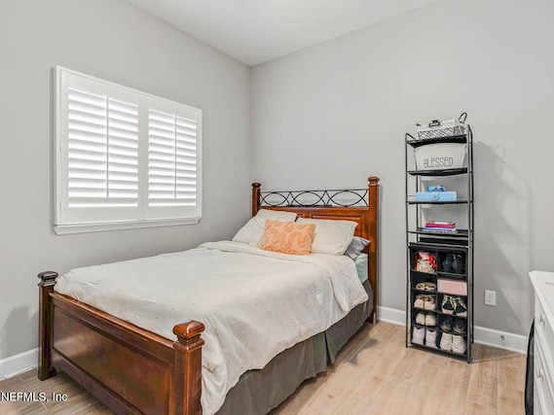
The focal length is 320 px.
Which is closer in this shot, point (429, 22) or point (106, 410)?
point (106, 410)

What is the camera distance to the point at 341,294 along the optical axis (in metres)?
2.31

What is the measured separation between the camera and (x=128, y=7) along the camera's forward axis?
2.76 m

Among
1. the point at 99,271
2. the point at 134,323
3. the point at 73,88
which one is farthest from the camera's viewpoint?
the point at 73,88

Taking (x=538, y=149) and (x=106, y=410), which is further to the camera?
(x=538, y=149)

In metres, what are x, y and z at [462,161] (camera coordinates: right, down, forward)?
(1.41, -0.35, 2.47)

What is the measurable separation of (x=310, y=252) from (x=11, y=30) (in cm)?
264

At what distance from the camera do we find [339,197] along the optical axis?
11.0ft

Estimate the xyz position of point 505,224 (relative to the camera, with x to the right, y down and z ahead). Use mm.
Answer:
(1767, 128, 2513)

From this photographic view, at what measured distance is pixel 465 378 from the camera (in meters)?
2.10

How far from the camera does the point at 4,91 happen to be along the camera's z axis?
207cm

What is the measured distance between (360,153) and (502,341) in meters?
1.96

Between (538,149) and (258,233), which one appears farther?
(258,233)

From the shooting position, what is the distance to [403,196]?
2.96 metres

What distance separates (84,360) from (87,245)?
39.9 inches

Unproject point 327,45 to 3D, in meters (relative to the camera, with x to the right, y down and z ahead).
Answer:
(0.54, -1.73, 3.43)

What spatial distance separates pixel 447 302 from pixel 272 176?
2.26 metres

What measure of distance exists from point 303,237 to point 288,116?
163 centimetres

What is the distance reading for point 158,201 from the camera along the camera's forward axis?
300cm

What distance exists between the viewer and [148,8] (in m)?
2.85

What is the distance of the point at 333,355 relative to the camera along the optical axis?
2.22 m

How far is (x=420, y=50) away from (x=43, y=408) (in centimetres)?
378

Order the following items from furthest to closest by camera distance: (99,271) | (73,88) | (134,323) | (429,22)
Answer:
(429,22), (73,88), (99,271), (134,323)
